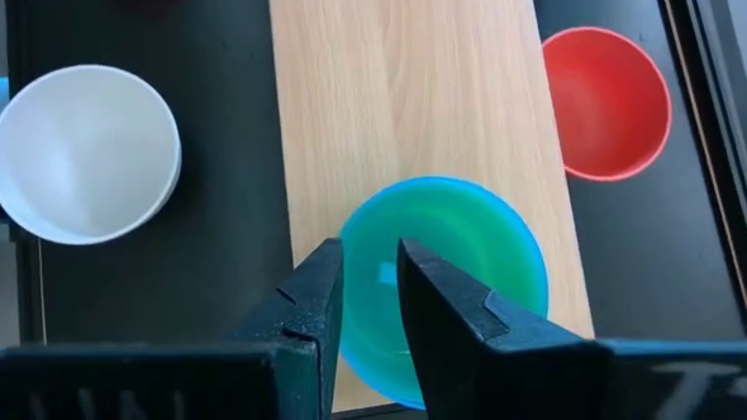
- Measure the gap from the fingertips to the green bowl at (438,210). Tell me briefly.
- About 135 millimeters from the green bowl at (438,210).
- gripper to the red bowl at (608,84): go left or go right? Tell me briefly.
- Hmm, right.
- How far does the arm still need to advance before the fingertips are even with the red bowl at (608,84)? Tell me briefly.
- Roughly 348 millimeters ahead of the tips.
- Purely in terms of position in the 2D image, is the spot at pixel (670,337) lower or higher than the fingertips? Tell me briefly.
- In the 2D image, the spot at pixel (670,337) appears lower than the fingertips.
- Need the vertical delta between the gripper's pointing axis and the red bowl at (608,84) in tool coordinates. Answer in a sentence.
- I'd say 12 millimeters up.
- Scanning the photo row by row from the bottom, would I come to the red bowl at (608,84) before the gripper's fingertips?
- No.
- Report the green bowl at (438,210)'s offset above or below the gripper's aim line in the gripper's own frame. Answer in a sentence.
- Go 36 millimeters down.
